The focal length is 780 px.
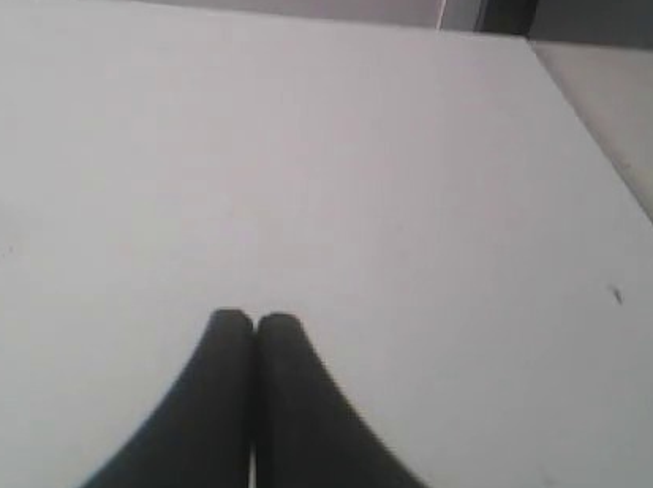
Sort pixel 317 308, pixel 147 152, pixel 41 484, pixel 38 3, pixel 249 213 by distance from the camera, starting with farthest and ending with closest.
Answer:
pixel 38 3
pixel 147 152
pixel 249 213
pixel 317 308
pixel 41 484

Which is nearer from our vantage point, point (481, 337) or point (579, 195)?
point (481, 337)

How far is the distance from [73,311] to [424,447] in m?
0.174

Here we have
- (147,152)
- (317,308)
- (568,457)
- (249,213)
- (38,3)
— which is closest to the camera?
(568,457)

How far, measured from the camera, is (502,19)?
87.4 cm

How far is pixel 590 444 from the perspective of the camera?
364 mm

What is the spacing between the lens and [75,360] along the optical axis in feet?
1.164

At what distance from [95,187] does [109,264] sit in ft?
0.234

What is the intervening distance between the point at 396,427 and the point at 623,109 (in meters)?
0.390

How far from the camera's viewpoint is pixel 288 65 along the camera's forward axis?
0.619 metres

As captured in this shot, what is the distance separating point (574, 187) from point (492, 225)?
0.083m

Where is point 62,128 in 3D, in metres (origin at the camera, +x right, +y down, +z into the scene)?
(-0.176, -0.076, 0.502)

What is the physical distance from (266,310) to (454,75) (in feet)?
1.080

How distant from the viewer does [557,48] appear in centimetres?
71.7

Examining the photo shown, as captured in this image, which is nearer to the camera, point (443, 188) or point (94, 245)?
point (94, 245)

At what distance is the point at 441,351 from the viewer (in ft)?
1.292

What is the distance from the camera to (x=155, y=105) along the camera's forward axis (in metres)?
0.542

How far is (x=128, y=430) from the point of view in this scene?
331mm

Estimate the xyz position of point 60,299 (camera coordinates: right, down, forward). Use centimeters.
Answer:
(-13.2, 2.8, 38.3)

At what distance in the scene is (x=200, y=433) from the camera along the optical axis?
0.083m

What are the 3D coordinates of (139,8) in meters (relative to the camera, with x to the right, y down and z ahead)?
(-0.168, -0.212, 0.677)

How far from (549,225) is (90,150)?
289mm

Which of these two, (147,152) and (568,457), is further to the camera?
(147,152)
